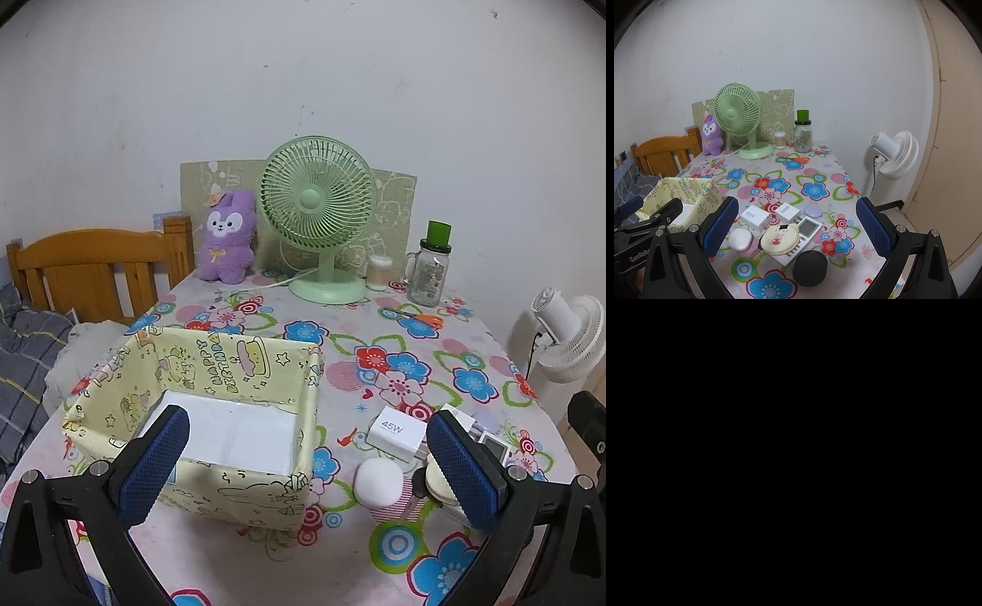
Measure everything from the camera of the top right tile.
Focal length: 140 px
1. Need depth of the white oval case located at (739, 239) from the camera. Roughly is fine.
About 23cm.
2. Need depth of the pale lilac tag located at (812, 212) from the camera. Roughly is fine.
About 32cm.
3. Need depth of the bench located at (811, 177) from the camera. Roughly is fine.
About 46cm.
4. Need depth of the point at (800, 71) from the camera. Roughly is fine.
About 61cm.
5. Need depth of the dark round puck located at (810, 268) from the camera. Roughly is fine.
About 18cm.
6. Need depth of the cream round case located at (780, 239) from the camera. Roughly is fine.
About 22cm.
